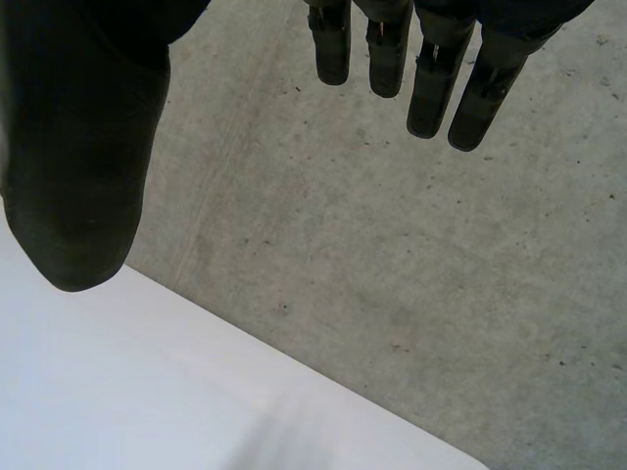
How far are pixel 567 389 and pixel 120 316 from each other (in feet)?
2.312

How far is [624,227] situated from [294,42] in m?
0.579

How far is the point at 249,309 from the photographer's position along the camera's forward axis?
2.299ft

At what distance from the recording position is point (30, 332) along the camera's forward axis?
0.490 meters

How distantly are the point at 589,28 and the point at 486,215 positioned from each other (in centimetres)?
29.6

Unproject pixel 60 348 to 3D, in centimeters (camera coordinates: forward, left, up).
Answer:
(48.8, 31.9, -14.9)

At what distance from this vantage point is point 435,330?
63.2 cm

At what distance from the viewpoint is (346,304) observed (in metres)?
0.661

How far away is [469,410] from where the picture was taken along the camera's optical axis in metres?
0.633

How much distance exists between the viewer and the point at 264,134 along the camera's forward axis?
66.2 cm

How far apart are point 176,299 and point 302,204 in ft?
0.951

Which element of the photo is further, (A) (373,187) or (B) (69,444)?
(A) (373,187)

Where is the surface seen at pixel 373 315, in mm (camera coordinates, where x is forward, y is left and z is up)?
(652, -108, -142)

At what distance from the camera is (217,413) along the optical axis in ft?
1.651

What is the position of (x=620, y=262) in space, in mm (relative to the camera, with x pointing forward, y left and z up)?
(563, -458, -46)

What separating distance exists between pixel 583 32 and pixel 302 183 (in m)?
0.464

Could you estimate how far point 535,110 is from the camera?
568mm

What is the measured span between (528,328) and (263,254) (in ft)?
1.470

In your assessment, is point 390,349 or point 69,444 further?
point 390,349

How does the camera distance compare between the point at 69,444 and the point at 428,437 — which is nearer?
the point at 69,444

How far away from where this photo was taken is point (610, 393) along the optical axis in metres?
0.584
